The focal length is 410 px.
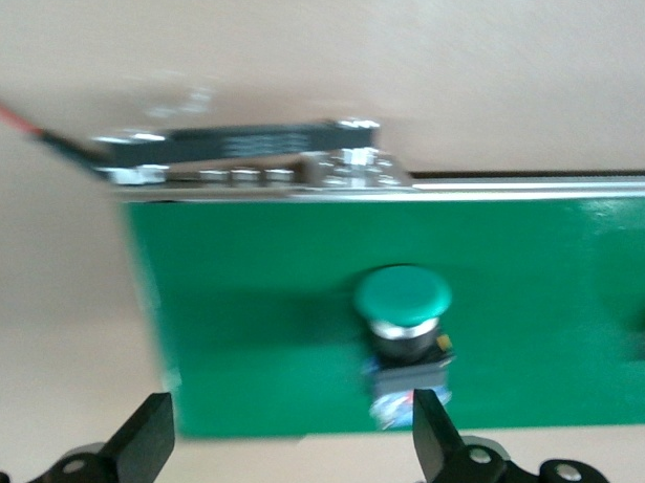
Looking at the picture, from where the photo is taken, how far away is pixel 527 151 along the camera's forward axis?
0.245 m

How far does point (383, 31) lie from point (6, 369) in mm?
348

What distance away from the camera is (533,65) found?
0.734ft

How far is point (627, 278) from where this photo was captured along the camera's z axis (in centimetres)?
20.3

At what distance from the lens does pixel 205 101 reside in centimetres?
22.5

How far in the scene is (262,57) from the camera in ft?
0.709

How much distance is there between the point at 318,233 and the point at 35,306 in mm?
222

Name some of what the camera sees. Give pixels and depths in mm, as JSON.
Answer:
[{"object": "green-capped button", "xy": [403, 295], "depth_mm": 188}]

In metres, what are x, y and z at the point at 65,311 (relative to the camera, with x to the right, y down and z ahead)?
(-0.179, 0.049, 0.280)

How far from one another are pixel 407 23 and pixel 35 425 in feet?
1.312

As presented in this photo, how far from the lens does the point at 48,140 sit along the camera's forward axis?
0.750ft

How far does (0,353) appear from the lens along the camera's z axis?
0.293m

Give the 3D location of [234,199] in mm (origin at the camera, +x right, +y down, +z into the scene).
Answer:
(-39, -18, 178)

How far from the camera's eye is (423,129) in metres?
0.236

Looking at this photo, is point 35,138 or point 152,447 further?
point 35,138

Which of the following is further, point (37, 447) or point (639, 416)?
point (37, 447)

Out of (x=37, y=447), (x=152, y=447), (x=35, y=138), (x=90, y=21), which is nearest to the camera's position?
(x=152, y=447)

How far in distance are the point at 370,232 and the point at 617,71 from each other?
6.85 inches
